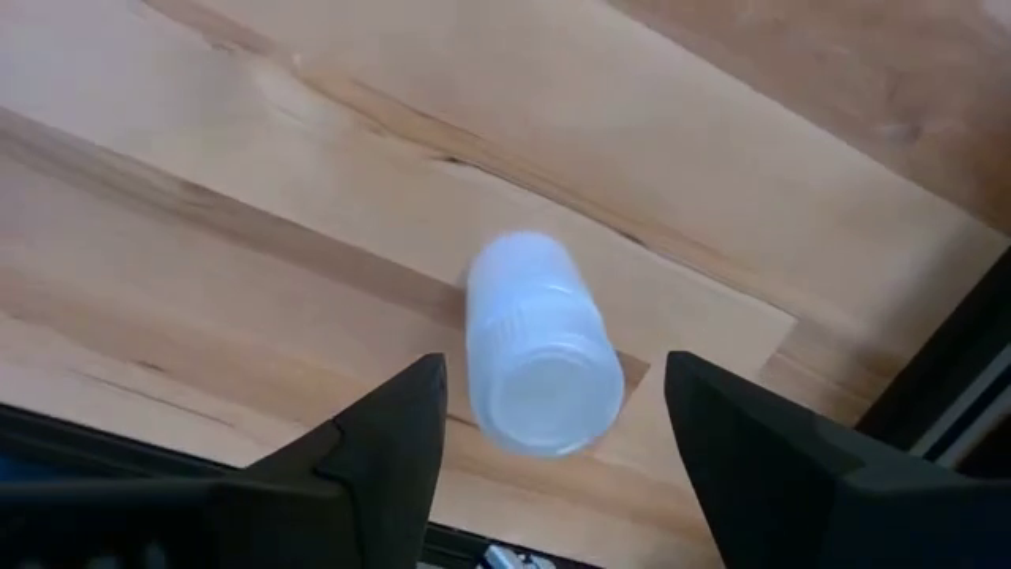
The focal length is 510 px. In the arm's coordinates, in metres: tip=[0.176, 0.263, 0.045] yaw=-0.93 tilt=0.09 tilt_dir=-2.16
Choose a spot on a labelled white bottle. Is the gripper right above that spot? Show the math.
Labelled white bottle: at (545, 380)
Going straight down, the gripper lands at: (565, 372)
Error right in the image ≈ -0.005 m
Error up in the image ≈ 0.004 m
Image right, in the arm's axes = (cos(yaw), sin(yaw)) = (cos(-0.93), sin(-0.93)) = (0.598, -0.802)
Image up, in the arm's axes = (-sin(yaw), cos(yaw)) = (0.802, 0.598)
Move = error right · image right + error up · image up = -0.005 · (0.598, -0.802) + 0.004 · (0.802, 0.598) = (0.000, 0.006) m
Goal = tip + move = (0.176, 0.263) + (0.000, 0.006) = (0.176, 0.269) m
Length of the move = √(0.000² + 0.006²) = 0.006 m
Lined up (within 0.02 m)? 0.006 < 0.02, so yes
